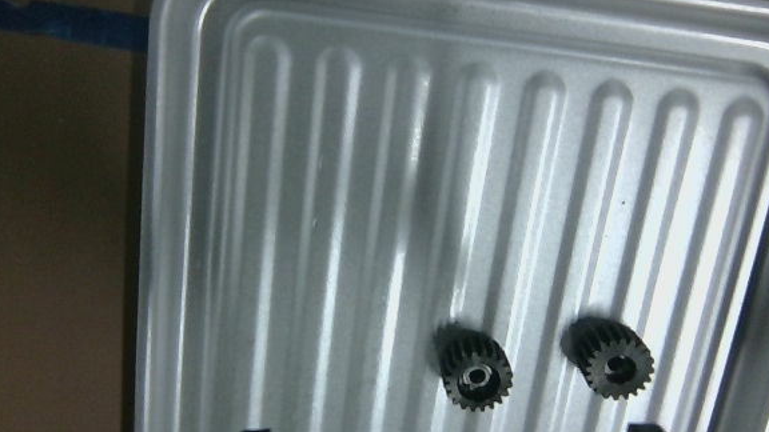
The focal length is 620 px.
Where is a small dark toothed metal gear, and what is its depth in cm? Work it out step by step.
Pixel: (613, 358)
Opposite edges: (583, 319), (636, 391)
Span in pixels = sqrt((636 - 583)**2 + (391 - 319)**2) = 89 px
Actual span ~ 2.7 cm
Distance = focal length * actual span / span in pixels = 620 * 2.7 / 89 = 18.8 cm
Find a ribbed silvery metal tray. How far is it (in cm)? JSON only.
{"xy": [402, 142], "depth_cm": 18.5}
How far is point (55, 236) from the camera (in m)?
0.189
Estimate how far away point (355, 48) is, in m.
0.178
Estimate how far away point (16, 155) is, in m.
0.183
